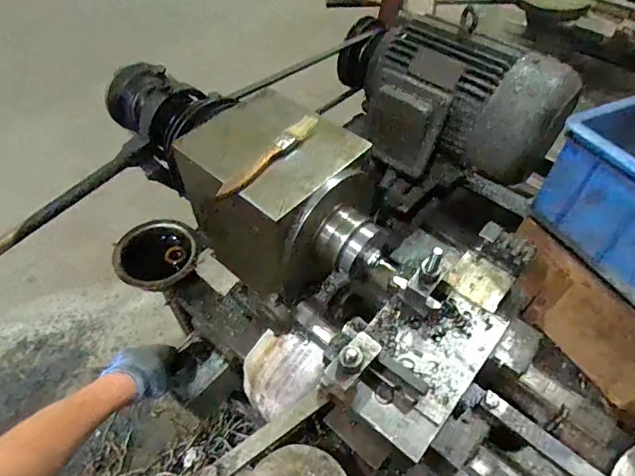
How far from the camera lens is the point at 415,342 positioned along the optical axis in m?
0.438

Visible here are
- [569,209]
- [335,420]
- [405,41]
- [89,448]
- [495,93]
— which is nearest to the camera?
[335,420]

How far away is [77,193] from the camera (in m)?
0.560

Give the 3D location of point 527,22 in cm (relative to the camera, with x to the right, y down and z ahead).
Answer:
(57.4, -58.7, 115.6)

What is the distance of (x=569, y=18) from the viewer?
1098 mm

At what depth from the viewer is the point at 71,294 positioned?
1.480 m

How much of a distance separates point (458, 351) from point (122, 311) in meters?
1.326

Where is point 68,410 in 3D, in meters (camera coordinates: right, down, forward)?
(-0.262, 0.181, 0.444)

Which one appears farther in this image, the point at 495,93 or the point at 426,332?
the point at 495,93

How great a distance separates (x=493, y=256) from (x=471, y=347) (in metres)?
0.166

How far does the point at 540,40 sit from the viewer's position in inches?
46.45

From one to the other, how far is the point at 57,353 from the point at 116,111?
1083 millimetres

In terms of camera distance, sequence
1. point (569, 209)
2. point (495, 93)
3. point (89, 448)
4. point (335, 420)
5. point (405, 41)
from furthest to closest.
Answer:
1. point (89, 448)
2. point (405, 41)
3. point (495, 93)
4. point (569, 209)
5. point (335, 420)

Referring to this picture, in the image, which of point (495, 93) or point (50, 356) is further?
point (50, 356)

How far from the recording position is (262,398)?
637 millimetres

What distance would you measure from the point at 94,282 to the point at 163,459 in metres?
0.747

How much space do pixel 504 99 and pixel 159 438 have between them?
4.132 feet

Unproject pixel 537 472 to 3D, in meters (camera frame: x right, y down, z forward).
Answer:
(0.235, 0.250, 0.452)

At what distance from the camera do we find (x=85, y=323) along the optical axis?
145.0 cm

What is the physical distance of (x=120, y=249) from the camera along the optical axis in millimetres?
701

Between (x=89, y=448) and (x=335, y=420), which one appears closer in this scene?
(x=335, y=420)

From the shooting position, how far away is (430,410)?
0.393 meters

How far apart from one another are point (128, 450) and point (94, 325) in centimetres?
43.7
